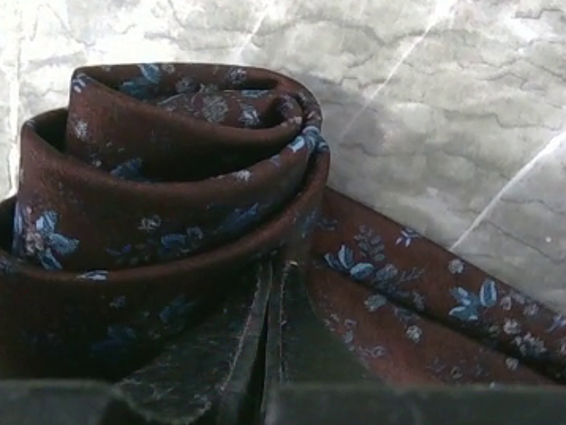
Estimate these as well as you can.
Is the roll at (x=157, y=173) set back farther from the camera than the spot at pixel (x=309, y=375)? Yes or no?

Yes

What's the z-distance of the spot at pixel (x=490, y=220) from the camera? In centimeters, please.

Approximately 15.2 cm

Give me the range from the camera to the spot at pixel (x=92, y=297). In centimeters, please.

Approximately 11.1 cm

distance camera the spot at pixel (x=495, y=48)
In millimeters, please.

Approximately 138 mm

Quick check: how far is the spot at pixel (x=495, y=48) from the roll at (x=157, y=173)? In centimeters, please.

Approximately 8.0 cm

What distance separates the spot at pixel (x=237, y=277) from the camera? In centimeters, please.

Approximately 13.0 cm

